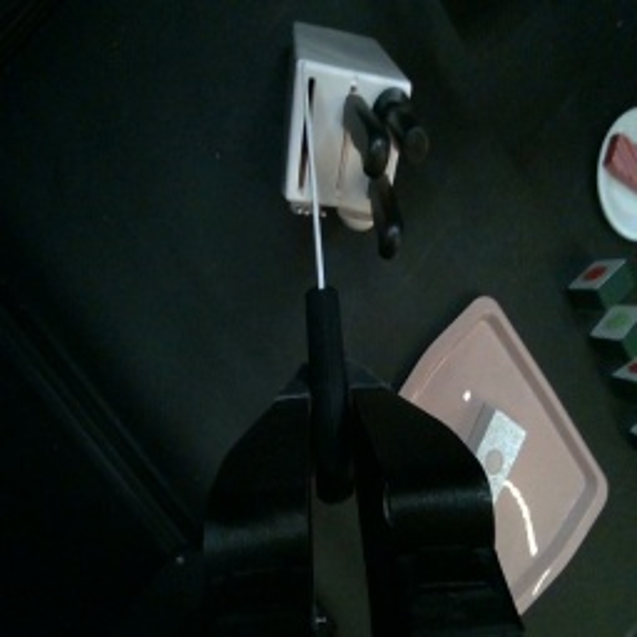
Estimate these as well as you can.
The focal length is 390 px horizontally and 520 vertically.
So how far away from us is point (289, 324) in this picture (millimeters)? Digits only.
353
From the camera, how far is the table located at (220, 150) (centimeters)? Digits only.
33.9
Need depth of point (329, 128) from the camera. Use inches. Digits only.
9.4
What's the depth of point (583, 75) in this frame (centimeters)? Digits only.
36.8
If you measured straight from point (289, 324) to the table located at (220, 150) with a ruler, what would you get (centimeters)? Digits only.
12.9
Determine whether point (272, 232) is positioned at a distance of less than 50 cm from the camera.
yes
